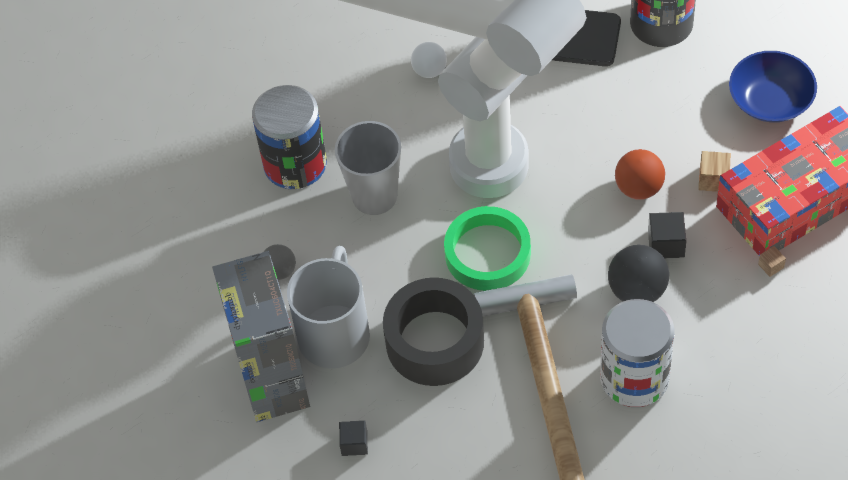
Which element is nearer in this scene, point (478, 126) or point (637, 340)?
point (637, 340)

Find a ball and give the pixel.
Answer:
(638,274)

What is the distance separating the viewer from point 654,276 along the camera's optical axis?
6.869 ft

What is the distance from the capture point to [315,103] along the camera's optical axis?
2179mm

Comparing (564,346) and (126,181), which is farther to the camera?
(126,181)

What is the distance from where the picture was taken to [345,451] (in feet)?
6.746

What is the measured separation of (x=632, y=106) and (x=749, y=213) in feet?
0.747

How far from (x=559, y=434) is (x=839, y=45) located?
62.2 cm

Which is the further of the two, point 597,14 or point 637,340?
point 597,14

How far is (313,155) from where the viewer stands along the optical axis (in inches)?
86.87

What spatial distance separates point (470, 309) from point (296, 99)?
0.312 m

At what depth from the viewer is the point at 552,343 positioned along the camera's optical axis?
6.968ft

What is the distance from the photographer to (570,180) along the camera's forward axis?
223.4 cm

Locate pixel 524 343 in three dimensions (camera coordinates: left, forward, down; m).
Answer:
(-0.109, 2.126, 0.113)

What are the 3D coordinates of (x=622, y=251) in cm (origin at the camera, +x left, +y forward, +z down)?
(-21.5, 211.5, 1.2)

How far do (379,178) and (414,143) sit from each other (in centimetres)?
14.0

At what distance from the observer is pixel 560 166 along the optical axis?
2245 millimetres

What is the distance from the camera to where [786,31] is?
2.329 metres
